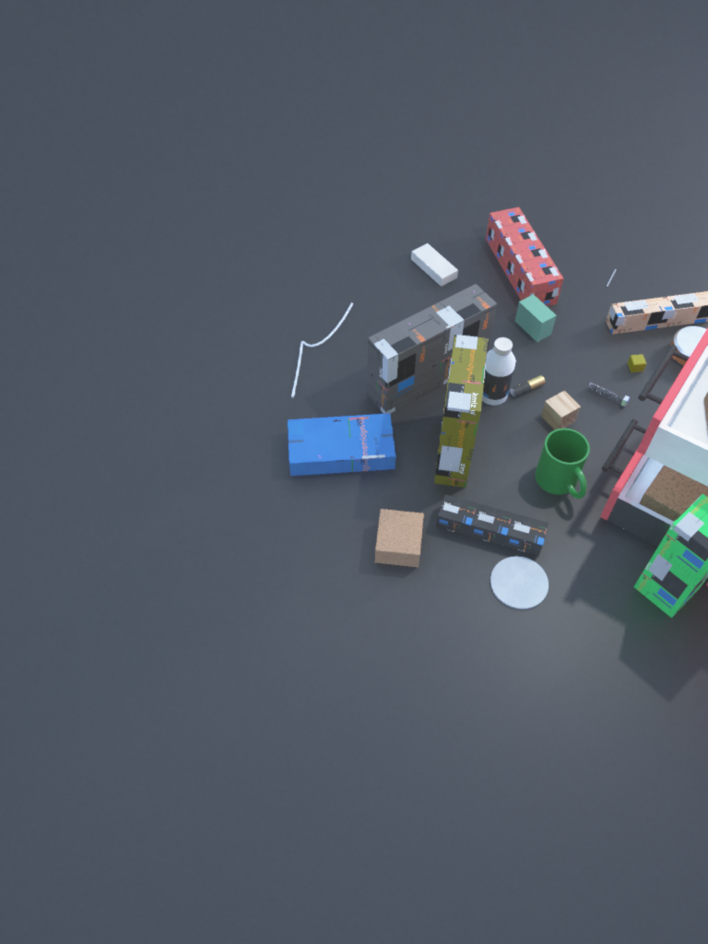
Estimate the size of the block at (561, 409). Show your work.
True size ≈ 5.7 cm
Opposite edges: (548, 423), (571, 399)
Apparent size = √((571 − 548)² + (423 − 399)²) = 33 px
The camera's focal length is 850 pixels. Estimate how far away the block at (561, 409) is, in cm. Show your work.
Distance from the camera = focal length × true size / apparent size = 850 × 5.7 / 33 = 146.8 cm
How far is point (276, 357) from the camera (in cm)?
159.7
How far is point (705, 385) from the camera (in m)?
1.294
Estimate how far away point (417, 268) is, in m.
1.732
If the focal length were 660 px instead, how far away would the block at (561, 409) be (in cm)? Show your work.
Distance from the camera = focal length × true size / apparent size = 660 × 5.7 / 33 = 114.0 cm
